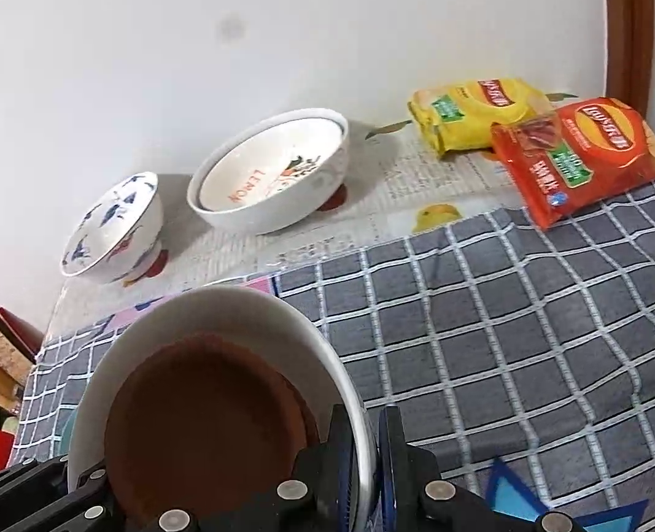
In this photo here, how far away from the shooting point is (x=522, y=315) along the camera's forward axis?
0.838ft

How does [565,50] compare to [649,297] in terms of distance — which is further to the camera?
[565,50]

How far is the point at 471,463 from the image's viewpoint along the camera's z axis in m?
0.199

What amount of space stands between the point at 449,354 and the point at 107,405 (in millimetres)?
221

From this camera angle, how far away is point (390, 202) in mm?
387

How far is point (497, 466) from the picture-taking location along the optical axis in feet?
0.635

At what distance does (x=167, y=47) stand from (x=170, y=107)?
8.7 centimetres

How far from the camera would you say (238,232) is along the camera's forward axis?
0.389m

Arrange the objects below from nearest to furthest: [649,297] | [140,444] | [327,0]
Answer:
[140,444] → [649,297] → [327,0]

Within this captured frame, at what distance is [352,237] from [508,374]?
19.1 cm

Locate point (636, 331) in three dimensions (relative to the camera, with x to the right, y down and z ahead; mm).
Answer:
(222, 39, 203)

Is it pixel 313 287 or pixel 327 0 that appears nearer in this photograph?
pixel 313 287

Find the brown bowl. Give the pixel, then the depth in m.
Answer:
(199,424), 0.114 m

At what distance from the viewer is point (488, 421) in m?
0.215

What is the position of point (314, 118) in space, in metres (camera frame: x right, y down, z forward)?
(-0.019, -0.186, 0.451)

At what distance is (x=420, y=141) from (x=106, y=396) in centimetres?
43.5

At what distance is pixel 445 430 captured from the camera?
0.724 ft

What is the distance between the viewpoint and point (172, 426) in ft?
0.372
